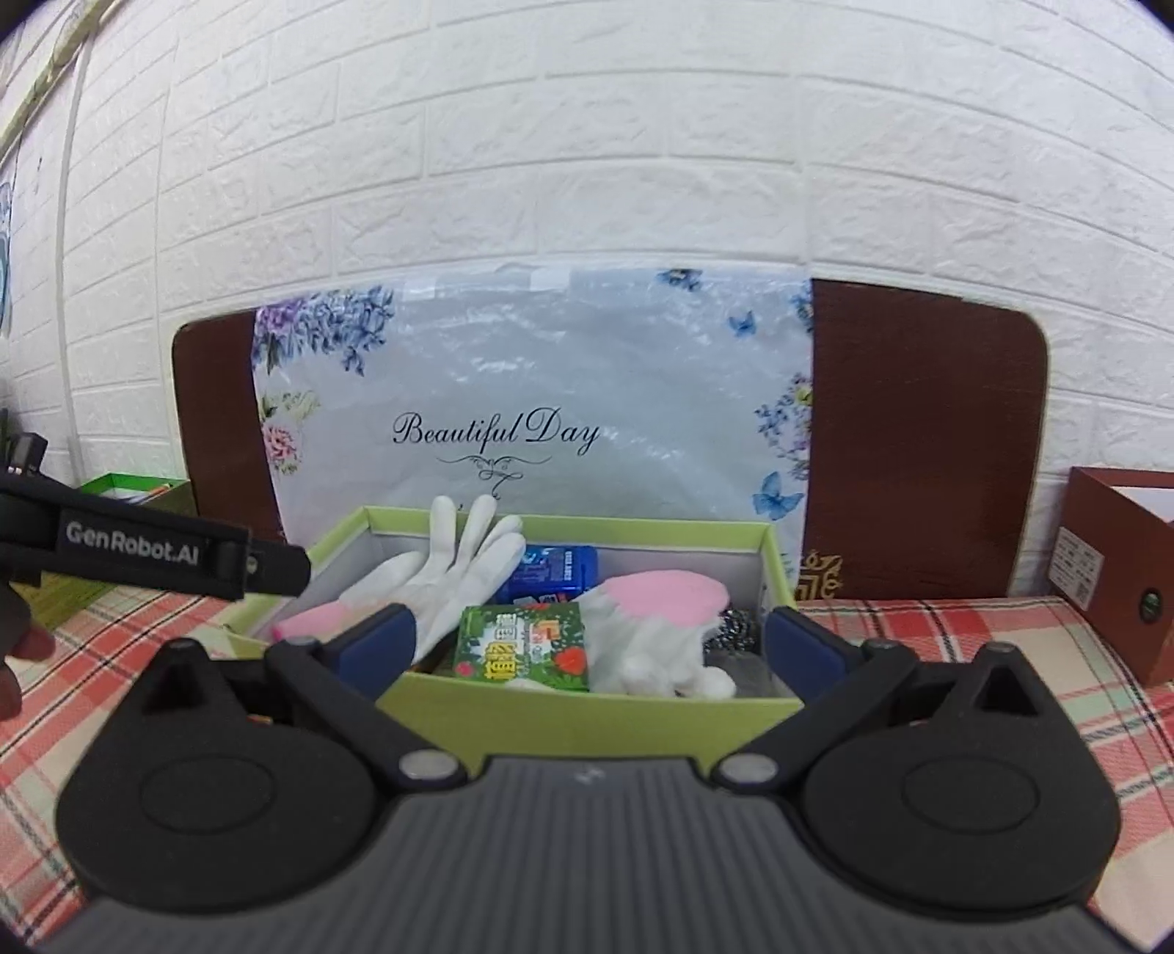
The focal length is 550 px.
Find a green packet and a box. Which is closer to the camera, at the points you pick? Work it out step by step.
Green packet: at (525, 646), depth ≈ 24.9 cm
Box: at (588, 712), depth ≈ 19.4 cm
Comparison: 19.4 < 24.9
Closer: box
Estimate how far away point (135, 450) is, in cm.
55.7
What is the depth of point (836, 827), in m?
0.044
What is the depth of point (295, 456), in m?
0.460
